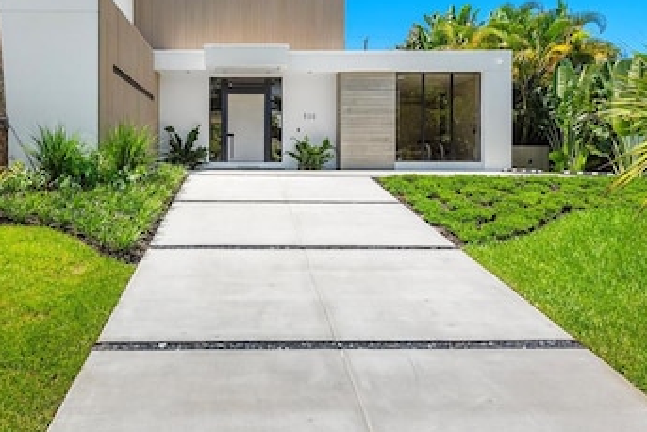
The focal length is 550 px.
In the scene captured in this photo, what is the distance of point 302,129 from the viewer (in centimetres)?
1710

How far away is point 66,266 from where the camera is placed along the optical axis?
17.2 feet

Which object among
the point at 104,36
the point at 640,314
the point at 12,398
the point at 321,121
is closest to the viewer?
the point at 12,398

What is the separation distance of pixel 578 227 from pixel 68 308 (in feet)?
20.2

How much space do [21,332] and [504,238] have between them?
18.7 feet

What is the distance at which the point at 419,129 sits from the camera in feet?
58.8

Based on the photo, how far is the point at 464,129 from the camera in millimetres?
17806

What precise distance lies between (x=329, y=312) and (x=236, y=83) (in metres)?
13.5

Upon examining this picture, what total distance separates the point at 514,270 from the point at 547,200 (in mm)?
3884

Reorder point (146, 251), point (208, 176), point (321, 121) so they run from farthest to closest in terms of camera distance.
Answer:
point (321, 121) → point (208, 176) → point (146, 251)

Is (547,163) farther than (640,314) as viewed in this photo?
Yes

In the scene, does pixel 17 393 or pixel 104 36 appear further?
pixel 104 36

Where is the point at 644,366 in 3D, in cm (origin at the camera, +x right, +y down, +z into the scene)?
(194, 91, 392)

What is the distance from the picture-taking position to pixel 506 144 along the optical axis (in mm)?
17468

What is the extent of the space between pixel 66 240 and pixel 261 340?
325 centimetres

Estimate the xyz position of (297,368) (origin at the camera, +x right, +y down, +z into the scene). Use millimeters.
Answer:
(-193, 949, 3598)

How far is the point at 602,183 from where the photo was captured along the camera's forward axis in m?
11.8

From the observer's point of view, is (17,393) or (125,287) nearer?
(17,393)

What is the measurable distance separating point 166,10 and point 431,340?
56.3ft

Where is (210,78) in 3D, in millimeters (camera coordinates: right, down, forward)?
(-3563, -4303, 16574)

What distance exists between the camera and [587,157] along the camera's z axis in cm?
1736

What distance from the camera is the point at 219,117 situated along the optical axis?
16.8 metres

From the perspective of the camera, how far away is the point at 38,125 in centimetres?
930
